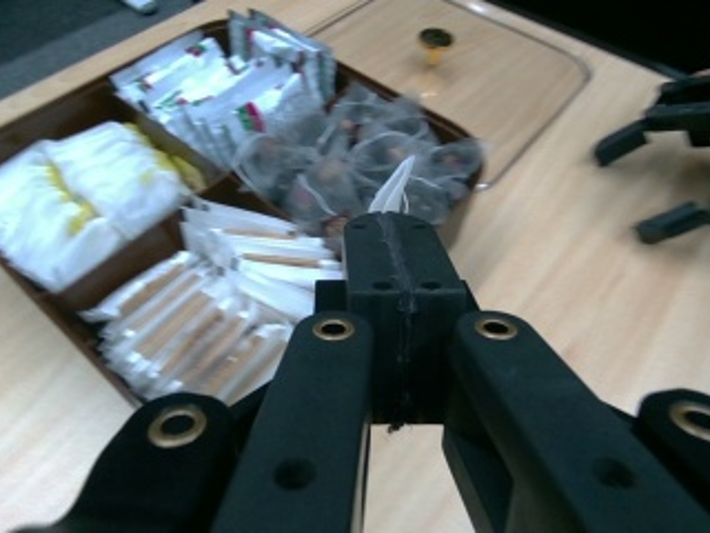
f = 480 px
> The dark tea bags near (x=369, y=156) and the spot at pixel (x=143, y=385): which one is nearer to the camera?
The closer one is the spot at pixel (x=143, y=385).
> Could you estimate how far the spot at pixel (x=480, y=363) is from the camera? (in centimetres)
7.1 centimetres, roughly.
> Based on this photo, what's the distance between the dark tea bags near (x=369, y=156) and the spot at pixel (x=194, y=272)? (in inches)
That's roughly 5.1 inches.
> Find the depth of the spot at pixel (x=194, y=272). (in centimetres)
The camera is 26.0 centimetres from the spot at pixel (x=194, y=272).
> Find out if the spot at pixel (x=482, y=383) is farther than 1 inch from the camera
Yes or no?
Yes
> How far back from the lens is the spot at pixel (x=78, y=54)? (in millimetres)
Roughly 1627 millimetres.
